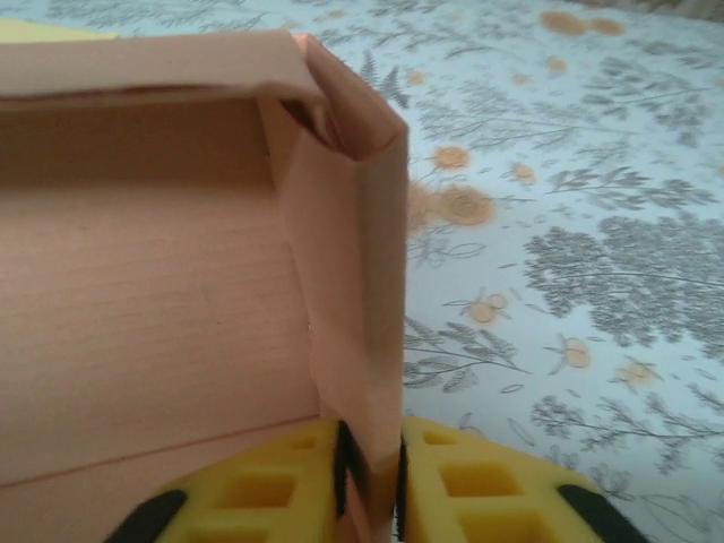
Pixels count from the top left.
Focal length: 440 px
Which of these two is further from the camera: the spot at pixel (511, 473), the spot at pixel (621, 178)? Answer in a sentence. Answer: Between the spot at pixel (511, 473) and the spot at pixel (621, 178), the more distant from the lens is the spot at pixel (621, 178).
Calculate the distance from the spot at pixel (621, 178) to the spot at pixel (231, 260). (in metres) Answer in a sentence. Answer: Taking depth into account, the spot at pixel (621, 178) and the spot at pixel (231, 260) are 0.262 m apart.
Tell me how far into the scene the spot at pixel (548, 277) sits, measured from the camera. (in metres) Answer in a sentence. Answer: In this image, the depth of the spot at pixel (548, 277) is roughly 0.230 m.
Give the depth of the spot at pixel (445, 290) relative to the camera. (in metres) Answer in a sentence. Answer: The spot at pixel (445, 290) appears at a camera distance of 0.220 m.
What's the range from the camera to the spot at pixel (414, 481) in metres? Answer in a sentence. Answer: Seen from the camera, the spot at pixel (414, 481) lies at a depth of 0.065 m.
